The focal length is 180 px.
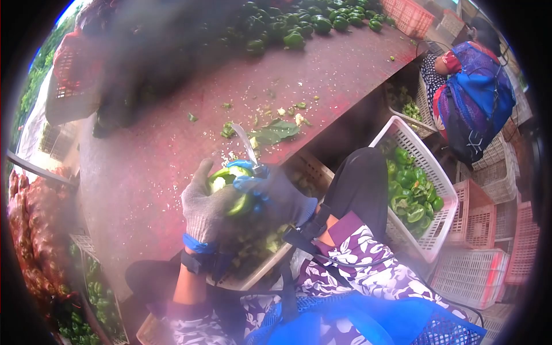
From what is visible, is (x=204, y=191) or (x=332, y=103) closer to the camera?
(x=204, y=191)

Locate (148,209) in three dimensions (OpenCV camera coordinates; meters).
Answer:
(-0.368, 0.080, 0.417)

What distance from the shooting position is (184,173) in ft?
1.452

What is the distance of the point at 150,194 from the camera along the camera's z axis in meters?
0.431

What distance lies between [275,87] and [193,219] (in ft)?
1.455

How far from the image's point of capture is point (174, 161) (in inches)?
17.93

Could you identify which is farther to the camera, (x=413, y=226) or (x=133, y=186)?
(x=413, y=226)

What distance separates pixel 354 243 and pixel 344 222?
0.139 feet

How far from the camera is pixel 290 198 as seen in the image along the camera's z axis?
28.9cm

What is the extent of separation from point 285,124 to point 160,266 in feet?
1.725

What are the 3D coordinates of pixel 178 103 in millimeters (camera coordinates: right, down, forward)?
(-339, -277, 511)

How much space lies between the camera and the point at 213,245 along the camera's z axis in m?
0.281

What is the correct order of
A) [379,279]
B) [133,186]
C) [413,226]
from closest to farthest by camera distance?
1. [379,279]
2. [133,186]
3. [413,226]

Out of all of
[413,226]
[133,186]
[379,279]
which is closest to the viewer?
[379,279]

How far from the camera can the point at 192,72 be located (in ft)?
1.768

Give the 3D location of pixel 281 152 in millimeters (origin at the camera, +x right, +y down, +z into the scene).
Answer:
(16, -72, 435)

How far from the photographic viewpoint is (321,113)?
1.507 ft

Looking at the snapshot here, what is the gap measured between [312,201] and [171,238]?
0.372m

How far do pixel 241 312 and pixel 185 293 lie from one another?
0.173m

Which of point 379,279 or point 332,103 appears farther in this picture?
point 332,103

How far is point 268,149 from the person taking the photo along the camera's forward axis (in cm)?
44.0

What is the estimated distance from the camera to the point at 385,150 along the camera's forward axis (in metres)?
0.661

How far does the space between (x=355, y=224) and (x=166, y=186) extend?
0.479 m
